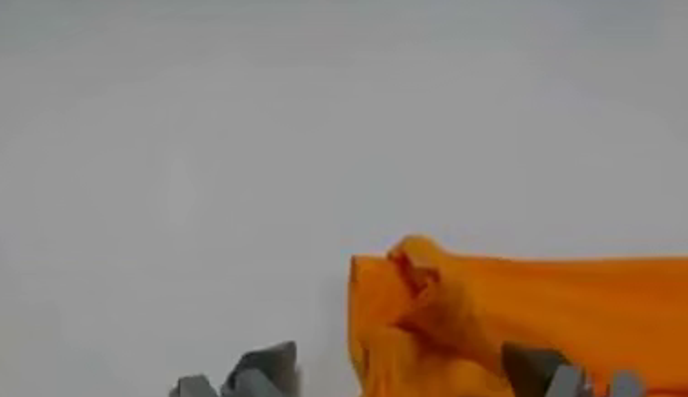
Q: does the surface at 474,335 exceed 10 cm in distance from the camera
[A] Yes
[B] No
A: [A] Yes
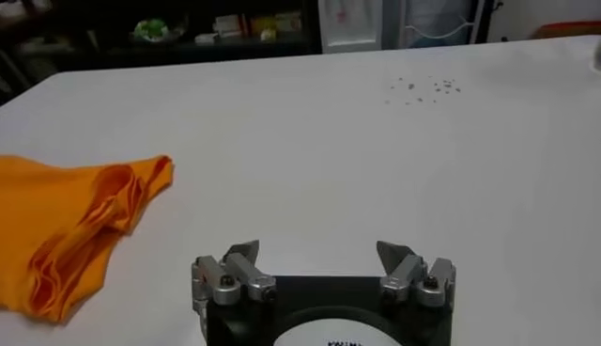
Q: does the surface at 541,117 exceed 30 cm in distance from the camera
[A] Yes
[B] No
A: [A] Yes
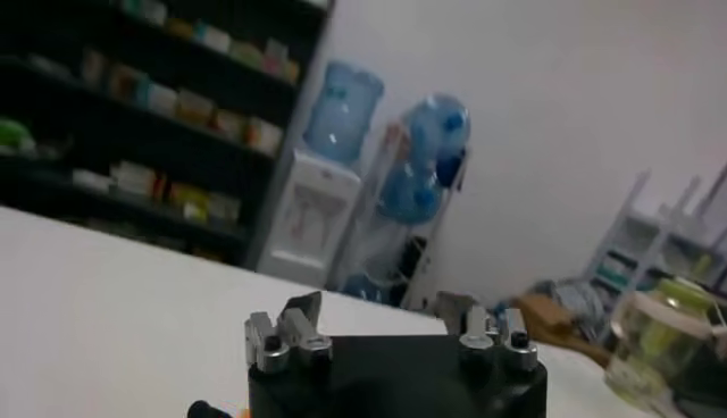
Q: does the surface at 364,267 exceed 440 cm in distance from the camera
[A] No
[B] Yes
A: [A] No
